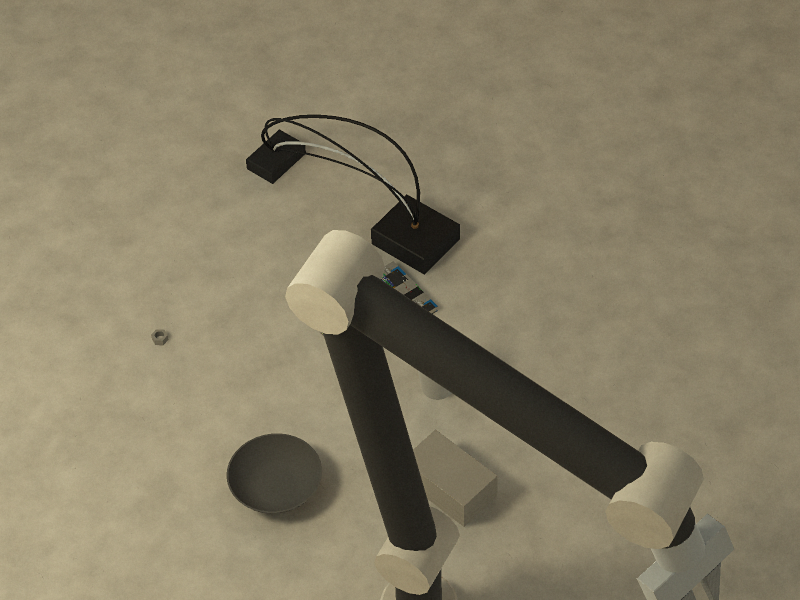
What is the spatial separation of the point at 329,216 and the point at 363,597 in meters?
0.827

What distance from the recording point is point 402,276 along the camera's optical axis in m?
3.728

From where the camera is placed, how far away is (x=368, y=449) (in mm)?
2930

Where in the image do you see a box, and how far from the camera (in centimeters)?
[454, 478], 338.9 centimeters

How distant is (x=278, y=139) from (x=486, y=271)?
1.642 ft

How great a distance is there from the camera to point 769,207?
3.830m

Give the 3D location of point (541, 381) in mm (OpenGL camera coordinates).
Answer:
(248, -143, -3588)

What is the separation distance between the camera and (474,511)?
339.9cm

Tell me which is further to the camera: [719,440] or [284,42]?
[284,42]

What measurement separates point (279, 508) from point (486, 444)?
37.3 centimetres

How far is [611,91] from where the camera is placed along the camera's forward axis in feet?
13.224

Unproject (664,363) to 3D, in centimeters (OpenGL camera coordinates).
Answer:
(46.6, -11.2, -360.6)

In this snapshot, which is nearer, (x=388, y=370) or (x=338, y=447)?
(x=388, y=370)

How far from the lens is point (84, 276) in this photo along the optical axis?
3.765 metres

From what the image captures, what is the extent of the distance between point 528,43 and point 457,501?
45.28 inches

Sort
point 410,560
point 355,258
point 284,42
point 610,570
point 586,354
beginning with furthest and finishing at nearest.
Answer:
point 284,42 → point 586,354 → point 610,570 → point 410,560 → point 355,258

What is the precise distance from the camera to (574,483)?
3452 mm

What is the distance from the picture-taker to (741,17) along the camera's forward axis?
415.4 cm
